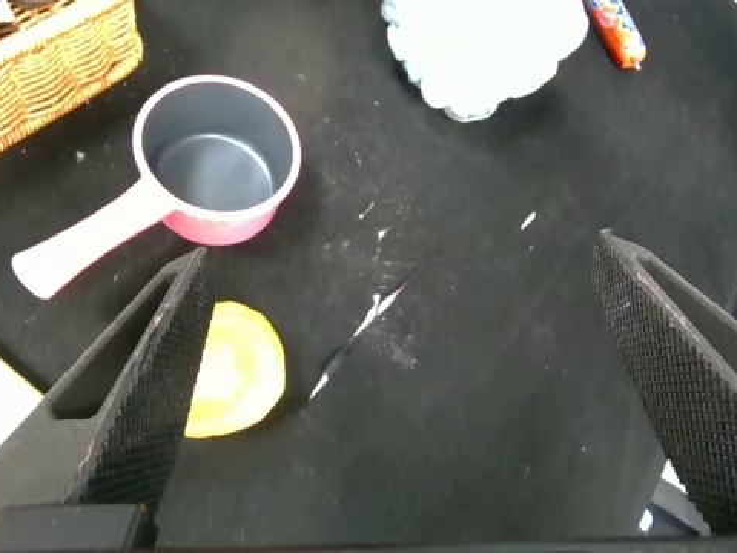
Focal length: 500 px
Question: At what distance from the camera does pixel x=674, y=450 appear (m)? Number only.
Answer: 0.092

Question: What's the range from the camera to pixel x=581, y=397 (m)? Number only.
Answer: 0.370

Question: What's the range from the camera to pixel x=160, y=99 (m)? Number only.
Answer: 0.265

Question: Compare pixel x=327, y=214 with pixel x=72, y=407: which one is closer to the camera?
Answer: pixel x=72, y=407

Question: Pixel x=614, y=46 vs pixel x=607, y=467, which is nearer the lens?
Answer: pixel x=607, y=467

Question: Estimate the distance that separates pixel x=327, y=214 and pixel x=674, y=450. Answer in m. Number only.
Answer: 0.272

